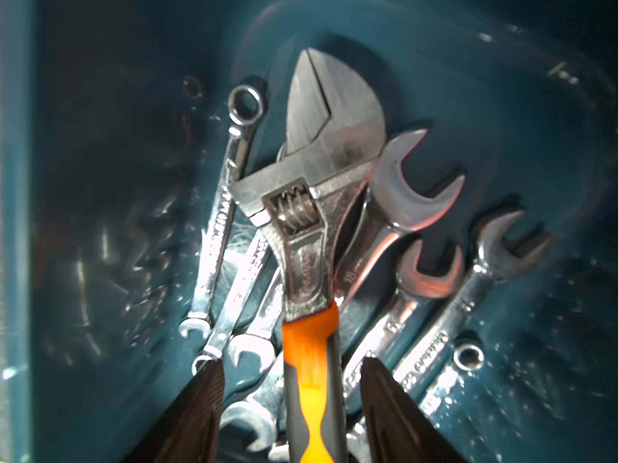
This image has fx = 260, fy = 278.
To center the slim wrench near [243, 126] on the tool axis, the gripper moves 1.9 cm to the left and 7.6 cm up.
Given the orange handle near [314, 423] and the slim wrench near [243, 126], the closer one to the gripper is the orange handle.
